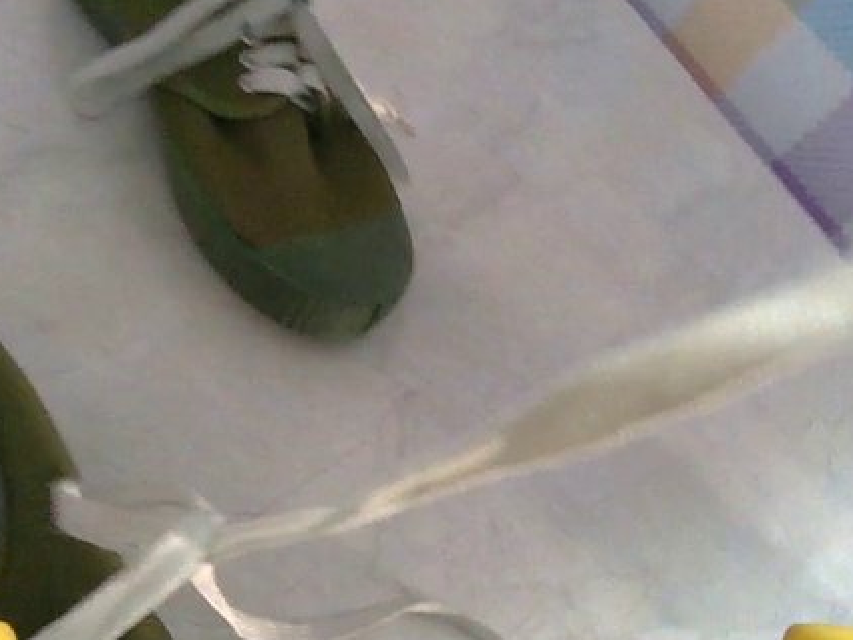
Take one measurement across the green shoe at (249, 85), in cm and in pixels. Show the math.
Physical span ≈ 8.3 cm
Edges: (165, 156), (318, 29)
Span in pixels = √((318 − 165)² + (156 − 29)²) = 199 px
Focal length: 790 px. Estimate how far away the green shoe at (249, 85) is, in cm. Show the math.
Distance from the camera = focal length × physical span ÷ span in pixels = 790 × 8.3 ÷ 199 = 32.9 cm
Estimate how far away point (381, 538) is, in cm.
30.2
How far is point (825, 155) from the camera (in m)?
0.71
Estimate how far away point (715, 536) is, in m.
0.39
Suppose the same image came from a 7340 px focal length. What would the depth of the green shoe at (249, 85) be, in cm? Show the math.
Distance from the camera = focal length × physical span ÷ span in pixels = 7340 × 8.3 ÷ 199 = 306.1 cm
